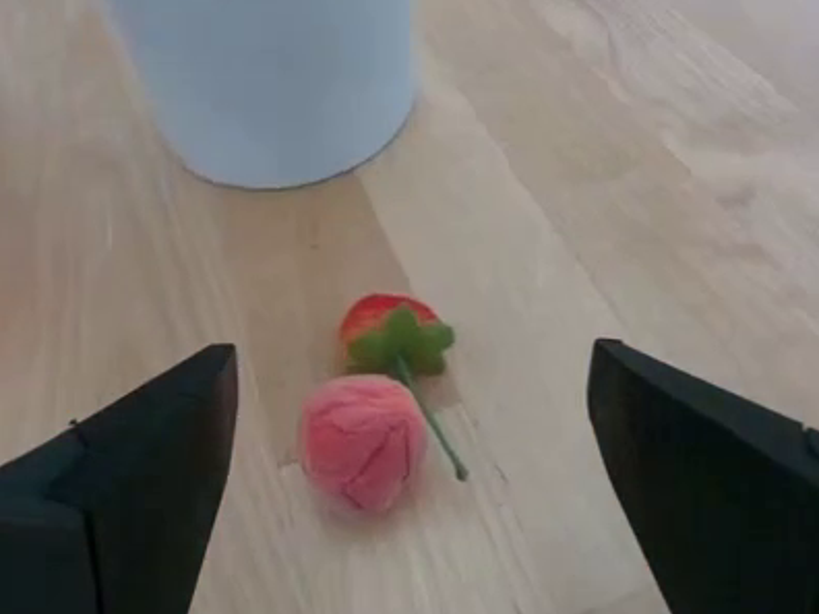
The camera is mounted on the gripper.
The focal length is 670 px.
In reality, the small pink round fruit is 2.6 cm wide.
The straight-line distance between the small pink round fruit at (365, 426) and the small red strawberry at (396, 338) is 2.6 cm.
